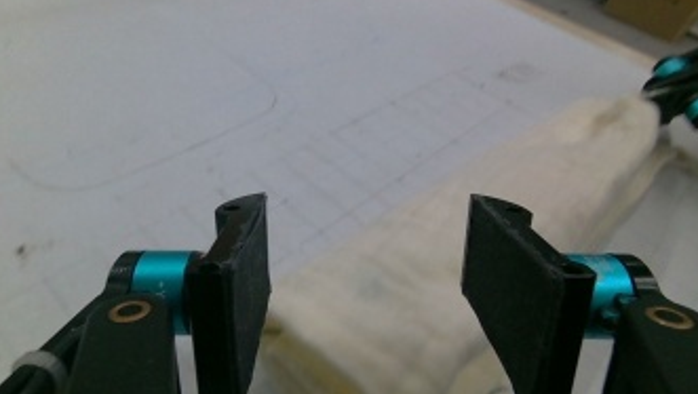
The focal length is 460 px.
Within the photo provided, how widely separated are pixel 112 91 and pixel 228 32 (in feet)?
0.35

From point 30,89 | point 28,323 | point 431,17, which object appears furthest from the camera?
point 431,17

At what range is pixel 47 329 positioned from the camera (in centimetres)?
14.8

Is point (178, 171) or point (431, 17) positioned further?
point (431, 17)

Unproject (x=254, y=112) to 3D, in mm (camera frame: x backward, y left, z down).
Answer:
(-261, 55, -48)

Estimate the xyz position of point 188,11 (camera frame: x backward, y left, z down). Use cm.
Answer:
(-33.4, 11.9, -13.7)

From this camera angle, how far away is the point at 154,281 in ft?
0.24

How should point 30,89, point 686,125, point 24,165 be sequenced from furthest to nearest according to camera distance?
point 686,125 → point 30,89 → point 24,165

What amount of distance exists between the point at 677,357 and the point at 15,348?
17.3 centimetres

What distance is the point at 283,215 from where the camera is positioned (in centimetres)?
20.9

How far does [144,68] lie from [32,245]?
0.14m

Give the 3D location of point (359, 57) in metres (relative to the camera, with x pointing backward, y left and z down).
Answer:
(-0.338, -0.007, -0.102)

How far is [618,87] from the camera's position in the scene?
1.303 ft

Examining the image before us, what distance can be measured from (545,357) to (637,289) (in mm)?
19

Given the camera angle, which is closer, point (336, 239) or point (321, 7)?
point (336, 239)

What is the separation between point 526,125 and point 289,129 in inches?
6.49

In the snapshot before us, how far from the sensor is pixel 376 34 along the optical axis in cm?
37.3

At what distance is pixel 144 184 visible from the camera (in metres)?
0.20

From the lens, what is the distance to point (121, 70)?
264 millimetres

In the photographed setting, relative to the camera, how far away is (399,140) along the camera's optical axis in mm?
273

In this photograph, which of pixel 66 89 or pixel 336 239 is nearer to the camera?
pixel 336 239

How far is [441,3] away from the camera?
45.8 centimetres

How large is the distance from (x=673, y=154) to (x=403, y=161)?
208 mm
